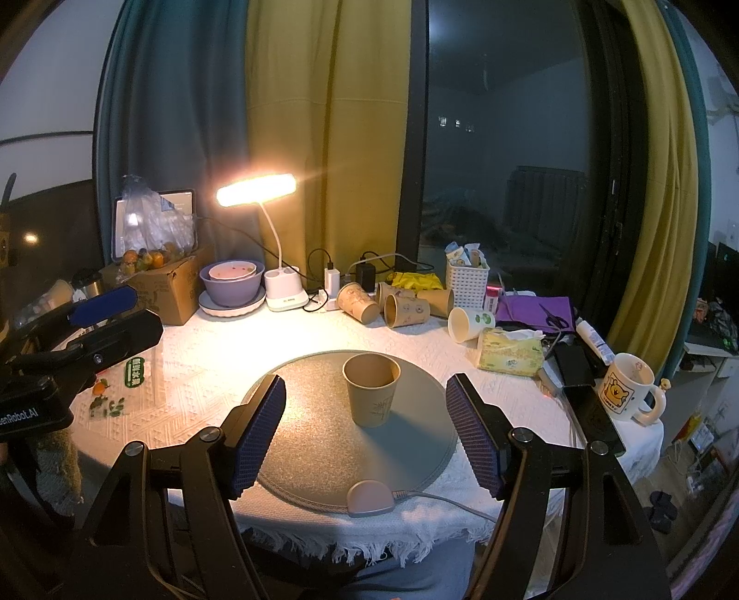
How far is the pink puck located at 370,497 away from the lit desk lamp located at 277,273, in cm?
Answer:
55.9 cm.
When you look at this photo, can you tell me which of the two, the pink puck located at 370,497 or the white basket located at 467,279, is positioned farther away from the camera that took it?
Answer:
The white basket.
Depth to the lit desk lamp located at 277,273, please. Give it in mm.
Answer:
680 mm.
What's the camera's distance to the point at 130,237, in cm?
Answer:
47.3 cm.
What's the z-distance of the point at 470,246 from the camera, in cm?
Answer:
66.5 cm.
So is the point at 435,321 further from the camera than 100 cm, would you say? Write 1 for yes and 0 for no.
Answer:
0
